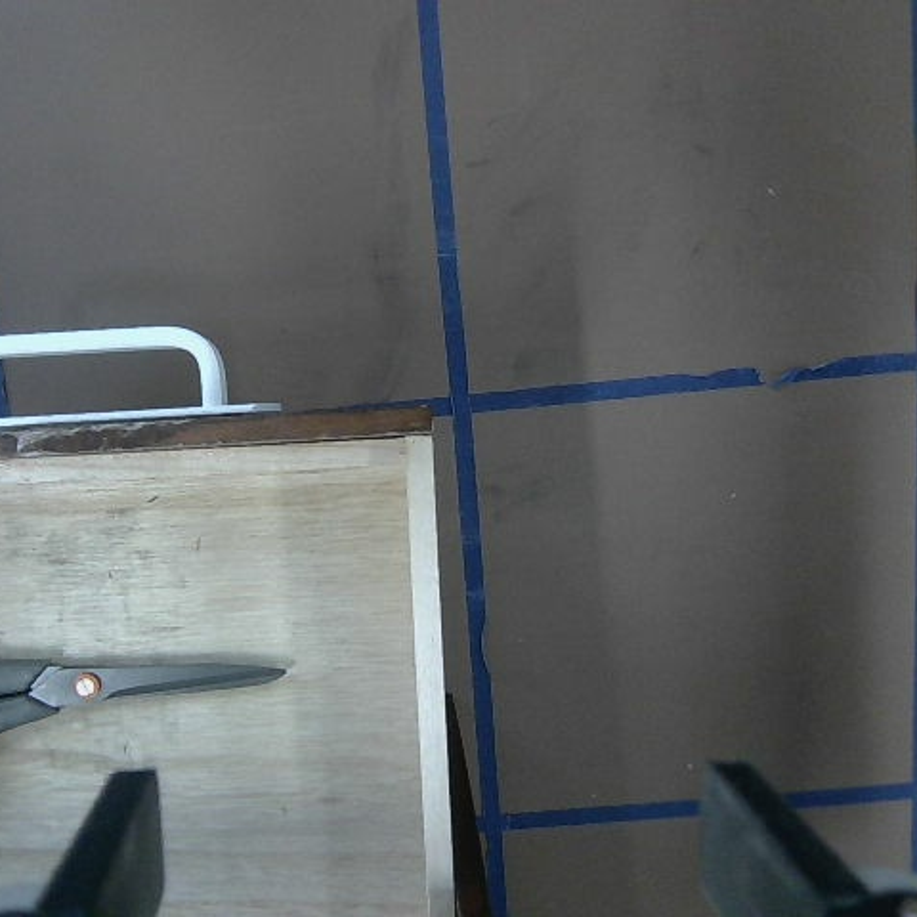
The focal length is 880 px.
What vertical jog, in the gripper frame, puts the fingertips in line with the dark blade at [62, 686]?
Down: 0.055 m
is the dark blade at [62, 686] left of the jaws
Yes
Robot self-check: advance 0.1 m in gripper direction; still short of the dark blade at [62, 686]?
Yes
